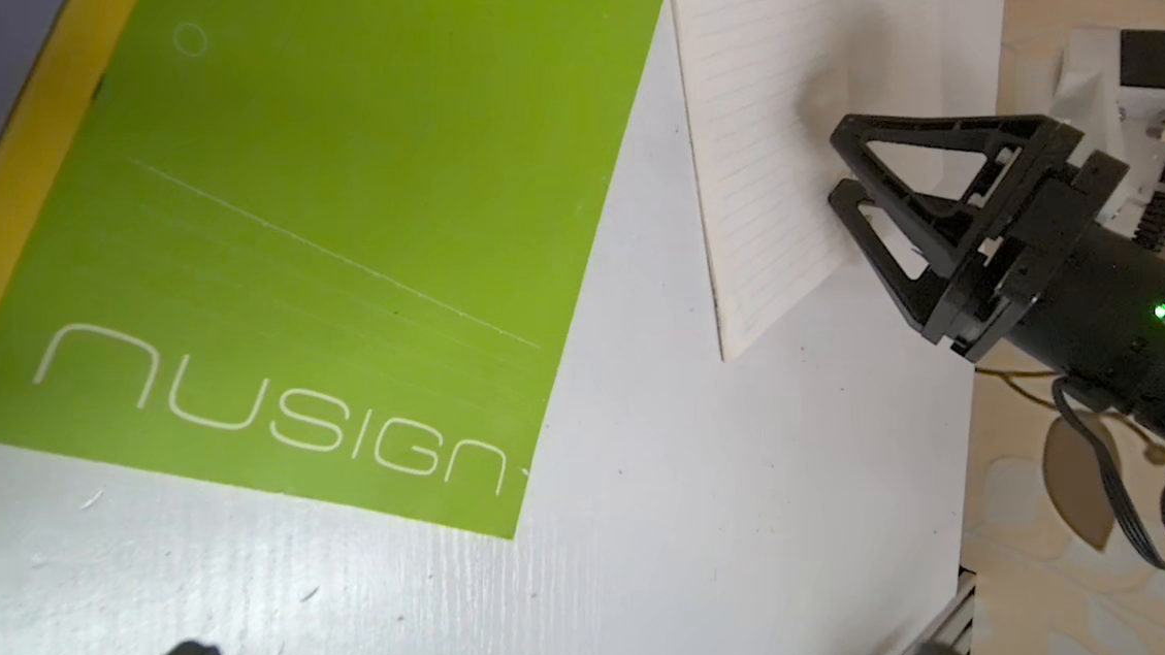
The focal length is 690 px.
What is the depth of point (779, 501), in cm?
35.8
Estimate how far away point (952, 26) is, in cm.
49.1
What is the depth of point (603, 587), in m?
0.261
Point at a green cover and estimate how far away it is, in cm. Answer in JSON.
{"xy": [296, 282], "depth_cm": 16.8}
